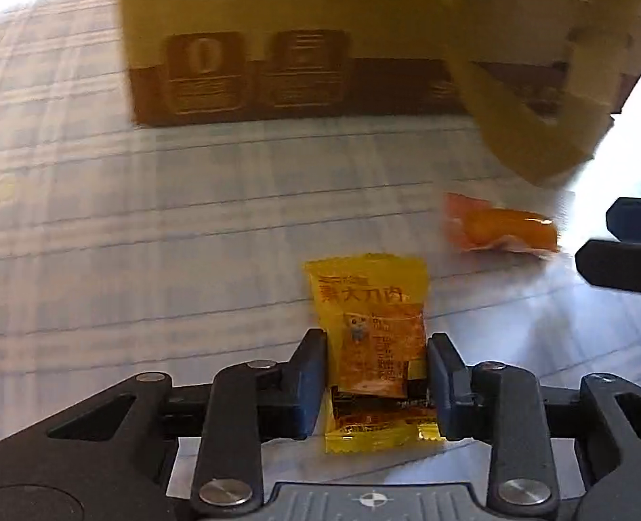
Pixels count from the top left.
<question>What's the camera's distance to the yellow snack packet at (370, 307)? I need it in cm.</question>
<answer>14.7 cm</answer>
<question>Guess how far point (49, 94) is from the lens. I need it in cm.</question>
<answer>23.1 cm</answer>
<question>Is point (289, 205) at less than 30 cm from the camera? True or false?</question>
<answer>true</answer>
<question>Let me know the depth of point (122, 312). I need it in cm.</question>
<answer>17.2 cm</answer>
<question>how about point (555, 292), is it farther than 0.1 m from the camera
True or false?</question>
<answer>true</answer>
